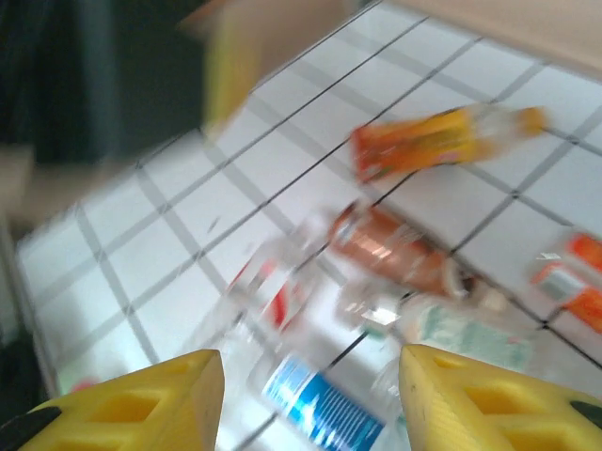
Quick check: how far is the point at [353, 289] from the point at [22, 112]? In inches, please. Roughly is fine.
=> 11 inches.
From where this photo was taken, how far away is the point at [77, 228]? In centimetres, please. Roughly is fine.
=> 52 centimetres.
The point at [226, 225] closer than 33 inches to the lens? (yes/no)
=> Yes.
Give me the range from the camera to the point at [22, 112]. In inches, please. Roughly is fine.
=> 4 inches.
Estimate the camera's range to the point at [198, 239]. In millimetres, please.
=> 457 millimetres.
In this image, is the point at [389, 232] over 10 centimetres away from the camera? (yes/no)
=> Yes.
